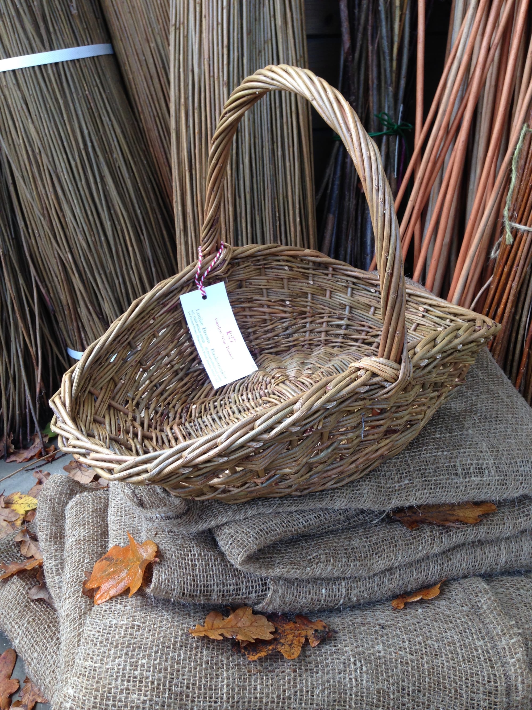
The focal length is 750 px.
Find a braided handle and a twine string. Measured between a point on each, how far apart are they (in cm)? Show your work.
Braided handle: at (361, 163), depth ≈ 53.8 cm
Twine string: at (206, 270), depth ≈ 72.0 cm
Gap across the image ≈ 13.7 cm
Depth gap = 72.0 − 53.8 = 18.2 cm
Straight-line distance = √(gap across the image² + depth gap²) = √(13.7² + 18.2²) = 22.8 cm
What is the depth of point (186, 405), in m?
0.721
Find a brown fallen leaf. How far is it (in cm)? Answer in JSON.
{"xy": [443, 514], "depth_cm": 61.2}
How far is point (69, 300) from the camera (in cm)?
89.7
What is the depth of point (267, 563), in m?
0.563
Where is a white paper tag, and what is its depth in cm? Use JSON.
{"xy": [218, 335], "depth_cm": 73.9}
